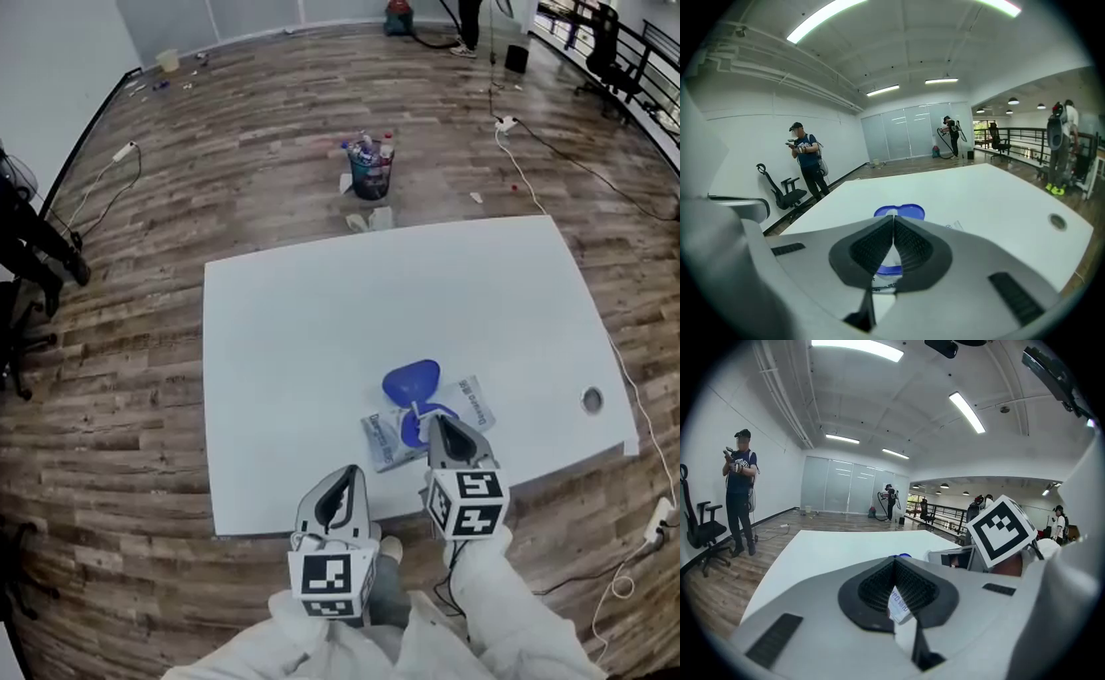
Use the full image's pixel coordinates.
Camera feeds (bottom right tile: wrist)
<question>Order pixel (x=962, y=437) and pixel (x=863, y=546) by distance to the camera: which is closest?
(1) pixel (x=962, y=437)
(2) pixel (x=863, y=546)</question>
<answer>2</answer>
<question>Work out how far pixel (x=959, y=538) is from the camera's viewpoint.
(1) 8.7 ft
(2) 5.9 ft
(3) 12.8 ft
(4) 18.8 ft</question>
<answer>1</answer>
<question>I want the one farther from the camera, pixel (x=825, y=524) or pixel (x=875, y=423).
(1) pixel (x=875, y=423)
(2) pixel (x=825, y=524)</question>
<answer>1</answer>
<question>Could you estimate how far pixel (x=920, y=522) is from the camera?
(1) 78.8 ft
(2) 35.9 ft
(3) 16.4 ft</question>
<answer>3</answer>
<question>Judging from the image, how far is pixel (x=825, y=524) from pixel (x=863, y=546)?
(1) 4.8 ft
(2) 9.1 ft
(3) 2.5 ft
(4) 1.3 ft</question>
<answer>2</answer>
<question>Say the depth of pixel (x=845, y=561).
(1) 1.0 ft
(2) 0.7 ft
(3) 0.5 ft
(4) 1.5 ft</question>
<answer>1</answer>
